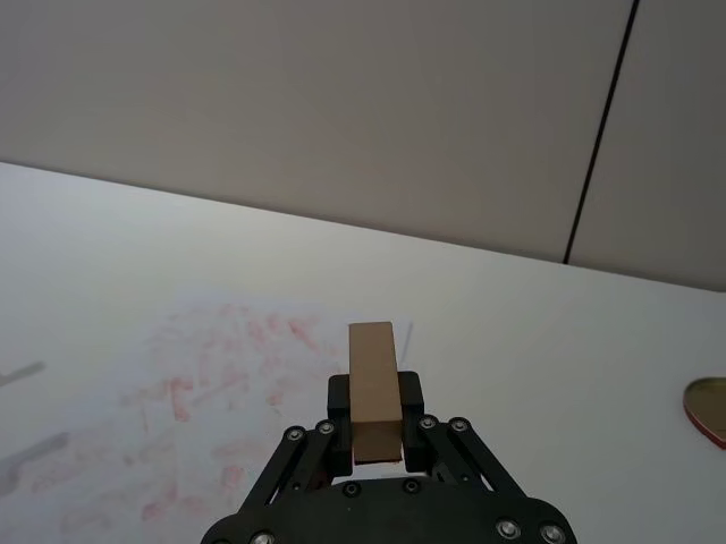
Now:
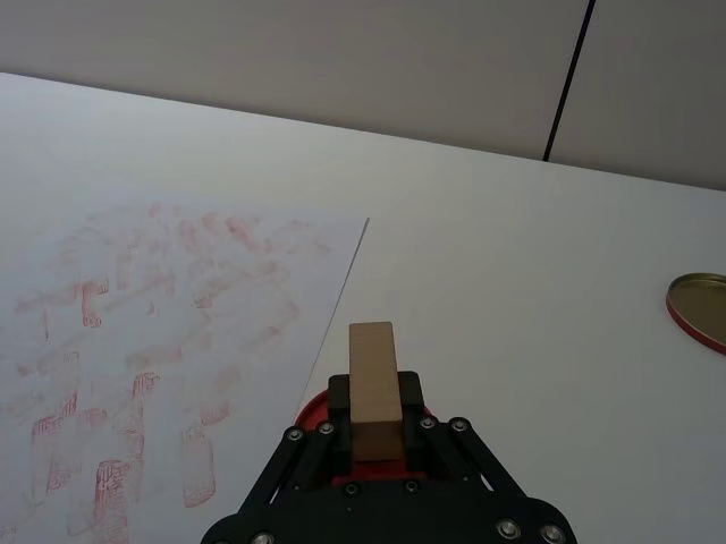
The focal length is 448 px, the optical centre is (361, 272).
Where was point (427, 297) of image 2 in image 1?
[467, 397]
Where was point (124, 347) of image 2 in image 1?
[210, 440]
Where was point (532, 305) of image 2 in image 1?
[561, 406]
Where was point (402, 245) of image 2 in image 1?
[442, 346]
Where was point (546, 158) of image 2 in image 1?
[566, 260]
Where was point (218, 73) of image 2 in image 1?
[274, 183]
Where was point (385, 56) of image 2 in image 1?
[421, 175]
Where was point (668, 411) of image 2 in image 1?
[692, 513]
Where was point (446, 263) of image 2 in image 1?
[482, 364]
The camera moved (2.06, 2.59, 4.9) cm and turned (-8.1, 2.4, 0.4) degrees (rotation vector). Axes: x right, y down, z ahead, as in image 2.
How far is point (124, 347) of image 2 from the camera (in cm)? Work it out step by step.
In image 1: (210, 440)
Lens distortion: small
Corrected for the turn = (210, 440) rotated by (8.1, -2.4, -0.4) degrees = (197, 374)
Parallax in x = 197 - 124 = 73 px
Pixels from centre = 197 - 361 = -164 px
Depth = (focal length * move right - pixels from centre * move ahead) / parallax = (448 * 2.06 - (-164) * 4.9) / 73 = (922.88 - (-803.6)) / 73 = 1726.48 / 73 = 23.7 cm
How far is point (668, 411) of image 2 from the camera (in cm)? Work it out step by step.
In image 1: (692, 513)
Lens distortion: small
Corrected for the turn = (692, 513) rotated by (8.1, -2.4, -0.4) degrees = (646, 429)
Parallax in x = 646 - 668 = -22 px
Pixels from centre = 646 - 361 = 285 px
Depth = (focal length * move right - pixels from centre * move ahead) / parallax = (448 * 2.06 - 285 * 4.9) / (-22) = (922.88 - 1396.5) / (-22) = -473.62 / (-22) = 21.5 cm
